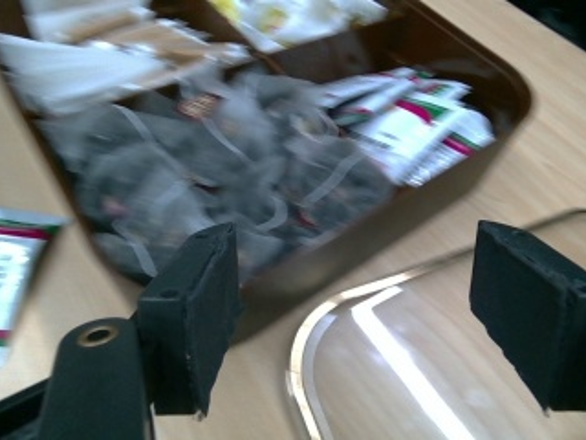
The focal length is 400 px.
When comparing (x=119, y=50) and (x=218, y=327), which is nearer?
(x=218, y=327)

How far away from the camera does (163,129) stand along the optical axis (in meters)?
0.20

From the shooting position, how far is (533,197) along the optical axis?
26.5cm

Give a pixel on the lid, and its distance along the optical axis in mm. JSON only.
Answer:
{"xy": [392, 365], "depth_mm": 192}

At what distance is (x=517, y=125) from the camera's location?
21.2cm

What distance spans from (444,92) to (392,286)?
0.424 ft

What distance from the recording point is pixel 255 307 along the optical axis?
164 millimetres

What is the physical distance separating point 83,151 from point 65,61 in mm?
65

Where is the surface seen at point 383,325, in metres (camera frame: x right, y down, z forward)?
(0.047, 0.055, 0.203)

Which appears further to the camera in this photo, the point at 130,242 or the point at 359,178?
the point at 359,178

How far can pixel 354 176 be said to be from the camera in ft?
0.61

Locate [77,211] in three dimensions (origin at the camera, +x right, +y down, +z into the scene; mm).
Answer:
(-83, -3, 161)

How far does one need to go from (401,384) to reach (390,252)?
73 mm

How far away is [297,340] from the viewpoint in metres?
0.20

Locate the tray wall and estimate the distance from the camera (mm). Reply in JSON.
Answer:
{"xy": [511, 101], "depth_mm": 239}

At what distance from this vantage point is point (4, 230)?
21.3cm

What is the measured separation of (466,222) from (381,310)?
0.09m

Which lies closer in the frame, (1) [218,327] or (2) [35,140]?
(1) [218,327]

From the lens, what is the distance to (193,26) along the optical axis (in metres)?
0.28
